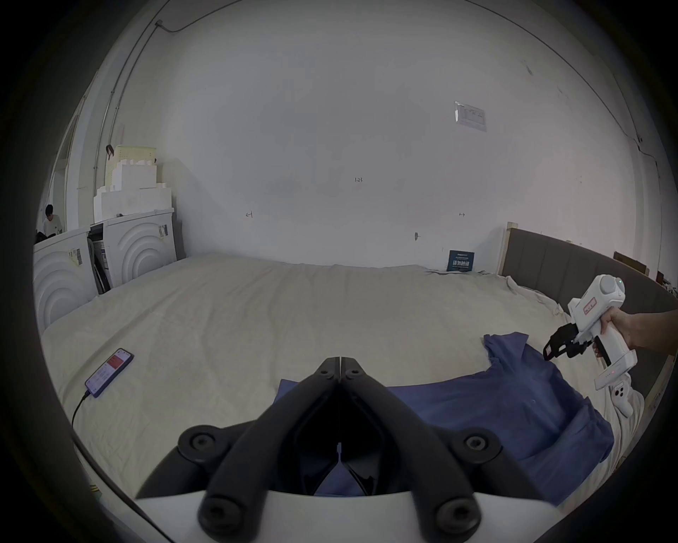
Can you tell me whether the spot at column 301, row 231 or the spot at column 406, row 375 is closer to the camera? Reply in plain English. Looks like the spot at column 406, row 375.
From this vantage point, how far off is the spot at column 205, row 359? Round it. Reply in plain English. Depth: 34 centimeters.
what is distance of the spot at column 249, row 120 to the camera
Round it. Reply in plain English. Somewhere near 91 centimeters.
